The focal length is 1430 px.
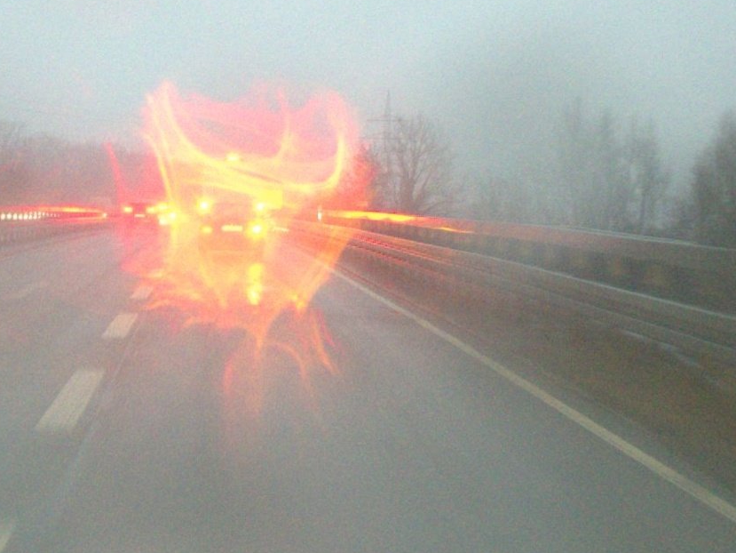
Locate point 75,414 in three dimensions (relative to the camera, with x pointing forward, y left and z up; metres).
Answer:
(9.93, 2.04, -0.92)

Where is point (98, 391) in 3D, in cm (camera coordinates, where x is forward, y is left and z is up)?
(1114, 211, -86)

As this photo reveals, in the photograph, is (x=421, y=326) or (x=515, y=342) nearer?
(x=515, y=342)

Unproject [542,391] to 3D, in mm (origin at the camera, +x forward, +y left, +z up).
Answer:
(12055, -1420, -900)

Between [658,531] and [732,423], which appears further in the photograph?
[732,423]

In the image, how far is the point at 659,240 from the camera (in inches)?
500

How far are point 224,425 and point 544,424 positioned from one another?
2.21 metres

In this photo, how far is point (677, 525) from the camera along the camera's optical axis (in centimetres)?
728

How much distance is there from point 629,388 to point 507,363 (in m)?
2.50

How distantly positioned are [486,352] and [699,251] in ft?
11.5

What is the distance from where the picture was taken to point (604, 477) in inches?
324

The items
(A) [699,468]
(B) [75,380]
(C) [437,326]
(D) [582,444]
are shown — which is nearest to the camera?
(A) [699,468]

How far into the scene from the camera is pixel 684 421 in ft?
33.4

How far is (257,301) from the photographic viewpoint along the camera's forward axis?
35.1 meters

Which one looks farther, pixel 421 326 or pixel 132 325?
pixel 421 326

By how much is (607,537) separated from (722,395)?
13.4 feet

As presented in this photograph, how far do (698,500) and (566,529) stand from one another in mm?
1414

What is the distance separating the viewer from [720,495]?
26.5 ft

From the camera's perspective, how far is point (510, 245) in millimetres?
19462

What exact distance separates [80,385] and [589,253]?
6.36 metres

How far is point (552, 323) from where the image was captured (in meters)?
16.7

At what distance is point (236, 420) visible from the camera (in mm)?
9829

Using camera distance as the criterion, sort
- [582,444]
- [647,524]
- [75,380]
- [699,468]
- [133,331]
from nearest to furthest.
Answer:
[647,524], [699,468], [582,444], [75,380], [133,331]
